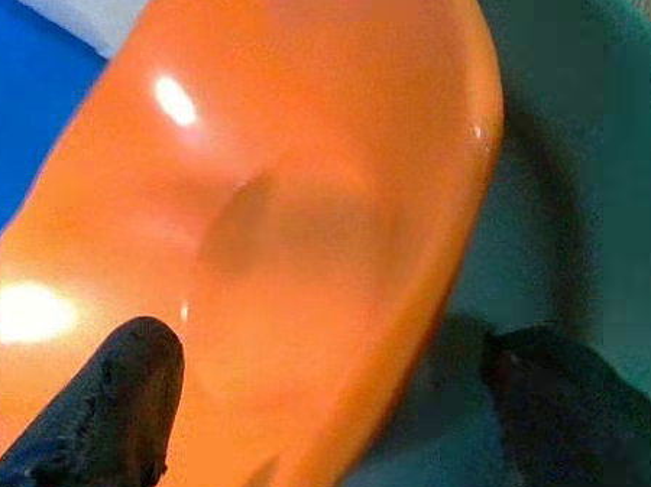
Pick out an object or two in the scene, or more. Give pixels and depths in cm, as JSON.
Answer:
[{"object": "teal plate", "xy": [598, 190], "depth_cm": 11.4}]

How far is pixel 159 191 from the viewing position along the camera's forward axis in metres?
0.222

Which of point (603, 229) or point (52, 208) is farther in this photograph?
point (52, 208)

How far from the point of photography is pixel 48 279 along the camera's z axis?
0.216m

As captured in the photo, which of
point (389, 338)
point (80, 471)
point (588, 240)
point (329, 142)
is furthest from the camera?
point (329, 142)

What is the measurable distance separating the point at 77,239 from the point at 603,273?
0.185m

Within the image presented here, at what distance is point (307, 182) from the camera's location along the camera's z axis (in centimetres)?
18.7

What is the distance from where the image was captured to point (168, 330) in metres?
0.096

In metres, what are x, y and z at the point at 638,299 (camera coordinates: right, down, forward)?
(0.053, 0.010, 0.103)

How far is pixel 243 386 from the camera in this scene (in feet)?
0.572

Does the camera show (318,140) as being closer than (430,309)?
No

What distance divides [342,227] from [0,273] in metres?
0.136

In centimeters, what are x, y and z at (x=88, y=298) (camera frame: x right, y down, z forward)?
(-9.0, 2.1, 21.5)

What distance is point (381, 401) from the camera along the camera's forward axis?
0.089 m

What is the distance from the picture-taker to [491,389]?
0.305ft

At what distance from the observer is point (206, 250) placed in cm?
21.4

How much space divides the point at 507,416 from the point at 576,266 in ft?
0.119

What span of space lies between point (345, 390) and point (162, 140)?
0.517 ft
